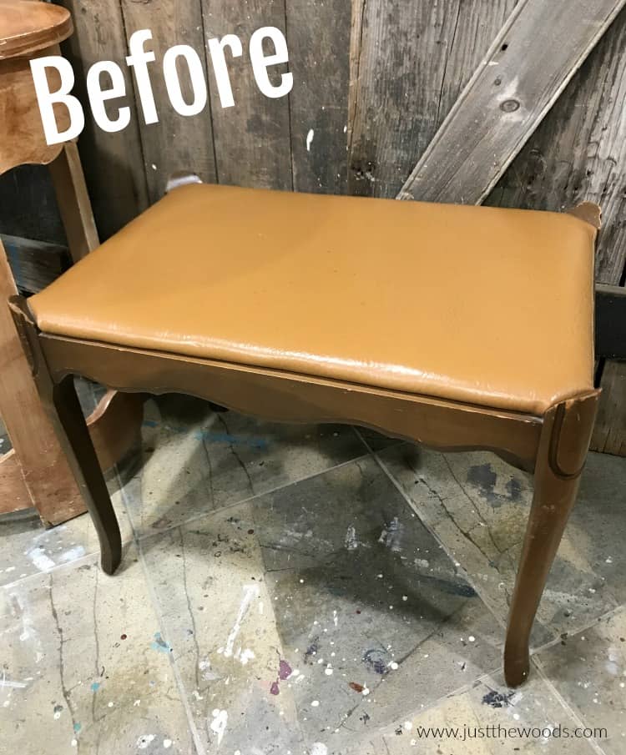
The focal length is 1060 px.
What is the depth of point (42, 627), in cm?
134.1
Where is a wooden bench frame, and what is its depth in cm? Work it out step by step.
Location: (327, 401)
Edges: (31, 368), (573, 493)
Size in pixels = √((573 − 31)² + (493 − 368)²) = 556 px
Real size ≈ 57.1 cm
Depth = focal length × real size / size in pixels = 1060 × 57.1 / 556 = 108.9 cm
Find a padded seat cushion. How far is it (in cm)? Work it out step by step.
Location: (345, 293)
Edges: (32, 297), (592, 309)
Size in pixels = √((592 − 32)² + (309 − 297)²) = 560 px
Real size ≈ 59.7 cm
Depth = focal length × real size / size in pixels = 1060 × 59.7 / 560 = 113.0 cm
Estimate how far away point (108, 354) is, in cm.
113.5
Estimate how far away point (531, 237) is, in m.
1.21
